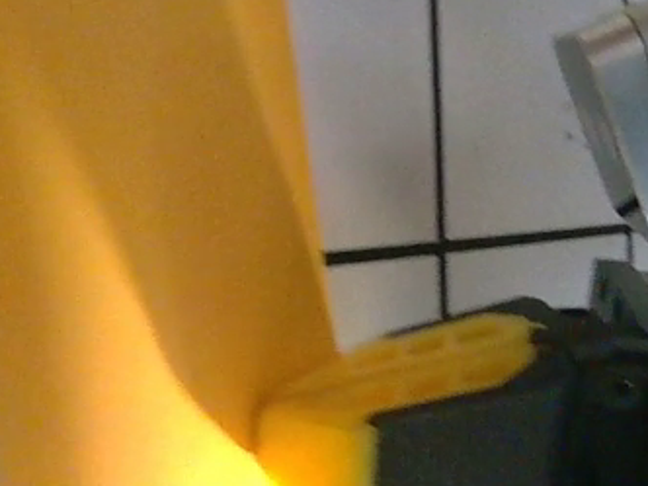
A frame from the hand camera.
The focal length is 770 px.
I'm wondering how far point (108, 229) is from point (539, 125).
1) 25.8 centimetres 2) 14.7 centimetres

2

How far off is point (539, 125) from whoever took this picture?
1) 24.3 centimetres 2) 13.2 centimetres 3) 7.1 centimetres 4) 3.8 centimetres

1

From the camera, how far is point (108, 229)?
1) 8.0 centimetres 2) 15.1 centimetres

2

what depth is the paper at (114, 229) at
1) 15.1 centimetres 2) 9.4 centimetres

1

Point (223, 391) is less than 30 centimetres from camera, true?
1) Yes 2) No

1

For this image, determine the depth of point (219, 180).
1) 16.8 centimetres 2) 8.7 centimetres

1

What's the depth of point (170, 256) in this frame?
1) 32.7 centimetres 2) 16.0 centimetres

2

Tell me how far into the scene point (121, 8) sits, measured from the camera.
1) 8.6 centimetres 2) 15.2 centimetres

2

